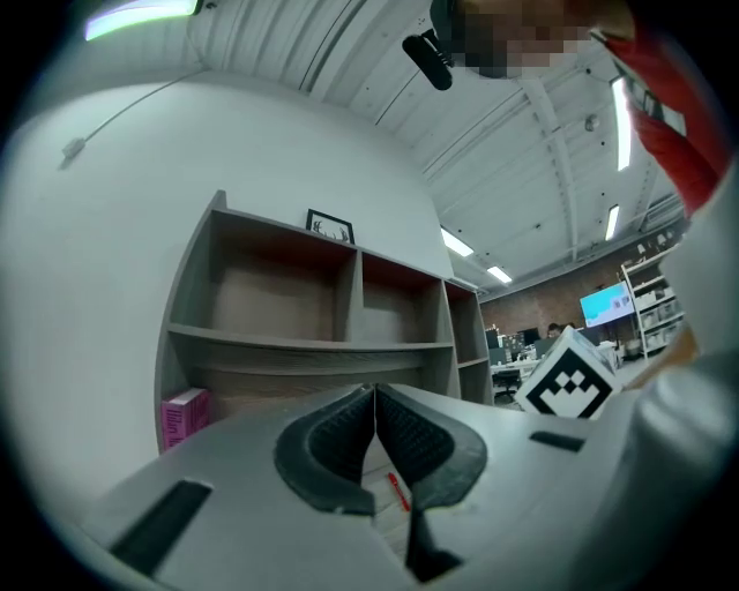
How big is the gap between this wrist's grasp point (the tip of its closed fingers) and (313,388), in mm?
315

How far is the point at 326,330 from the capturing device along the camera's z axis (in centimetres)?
41.3

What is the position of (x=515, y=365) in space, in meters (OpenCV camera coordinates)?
(1.890, 0.913, 1.785)

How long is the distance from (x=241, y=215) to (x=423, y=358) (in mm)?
604

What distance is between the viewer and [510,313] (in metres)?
4.22

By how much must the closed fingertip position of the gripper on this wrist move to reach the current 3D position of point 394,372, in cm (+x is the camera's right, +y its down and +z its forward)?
(6.1, 16.9, 36.5)

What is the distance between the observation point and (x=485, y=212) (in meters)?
2.17

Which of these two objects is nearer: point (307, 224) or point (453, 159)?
point (307, 224)

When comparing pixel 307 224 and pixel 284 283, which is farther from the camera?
pixel 307 224

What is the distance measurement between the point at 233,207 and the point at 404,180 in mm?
980

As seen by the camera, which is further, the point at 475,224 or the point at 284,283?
the point at 475,224

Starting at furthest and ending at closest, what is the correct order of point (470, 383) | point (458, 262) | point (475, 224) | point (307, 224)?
point (458, 262) > point (475, 224) > point (470, 383) > point (307, 224)

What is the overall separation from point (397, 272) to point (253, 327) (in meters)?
0.39

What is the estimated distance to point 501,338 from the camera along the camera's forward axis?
2.16m

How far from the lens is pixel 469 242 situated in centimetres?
286.9

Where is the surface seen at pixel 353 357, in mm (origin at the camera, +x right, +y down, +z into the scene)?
(-41, 152, 412)

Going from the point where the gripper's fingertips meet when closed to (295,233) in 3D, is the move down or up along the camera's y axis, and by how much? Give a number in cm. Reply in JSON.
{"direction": "up", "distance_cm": 17.4}

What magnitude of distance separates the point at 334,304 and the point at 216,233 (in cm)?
30.5

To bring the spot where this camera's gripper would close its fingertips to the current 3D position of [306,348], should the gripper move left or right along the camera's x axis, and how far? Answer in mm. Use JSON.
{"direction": "left", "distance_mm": 110}

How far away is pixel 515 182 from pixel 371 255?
8.512ft

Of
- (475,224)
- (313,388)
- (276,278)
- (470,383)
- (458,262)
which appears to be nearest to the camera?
(313,388)

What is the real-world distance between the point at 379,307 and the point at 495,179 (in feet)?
7.79

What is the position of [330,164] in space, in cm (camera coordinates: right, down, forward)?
(-17.4, -57.5, 64.5)

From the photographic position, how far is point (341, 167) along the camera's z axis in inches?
26.58

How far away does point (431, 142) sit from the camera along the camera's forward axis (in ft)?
4.36

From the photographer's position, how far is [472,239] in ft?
9.09

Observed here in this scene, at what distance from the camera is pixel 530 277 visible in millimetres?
3871
